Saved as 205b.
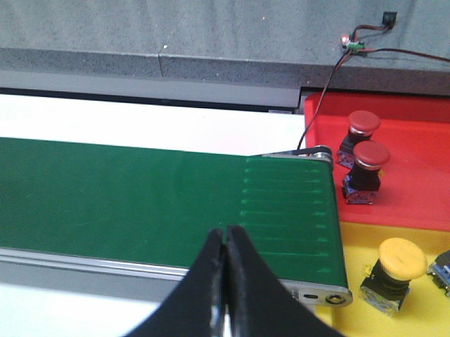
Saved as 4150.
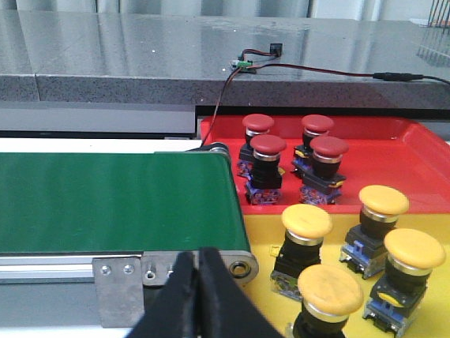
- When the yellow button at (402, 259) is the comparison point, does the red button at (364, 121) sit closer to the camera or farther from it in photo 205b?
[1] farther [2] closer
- [1]
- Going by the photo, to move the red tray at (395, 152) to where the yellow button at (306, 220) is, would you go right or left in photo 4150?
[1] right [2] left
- [2]
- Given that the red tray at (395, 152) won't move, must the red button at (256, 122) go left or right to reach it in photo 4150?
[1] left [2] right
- [2]
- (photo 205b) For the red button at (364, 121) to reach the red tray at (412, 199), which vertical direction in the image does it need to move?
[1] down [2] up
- [1]
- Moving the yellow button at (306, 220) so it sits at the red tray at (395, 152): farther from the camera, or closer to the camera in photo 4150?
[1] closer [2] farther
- [2]
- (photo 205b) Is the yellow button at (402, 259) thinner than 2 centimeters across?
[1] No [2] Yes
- [1]
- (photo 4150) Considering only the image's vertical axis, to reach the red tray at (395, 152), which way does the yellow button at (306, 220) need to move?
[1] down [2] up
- [2]
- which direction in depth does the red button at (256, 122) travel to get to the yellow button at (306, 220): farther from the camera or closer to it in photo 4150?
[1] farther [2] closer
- [2]
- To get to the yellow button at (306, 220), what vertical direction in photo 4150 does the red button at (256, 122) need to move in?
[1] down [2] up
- [1]
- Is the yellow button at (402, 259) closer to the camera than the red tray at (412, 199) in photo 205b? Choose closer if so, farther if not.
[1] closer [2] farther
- [1]
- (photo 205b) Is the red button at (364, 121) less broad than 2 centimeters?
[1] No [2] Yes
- [1]
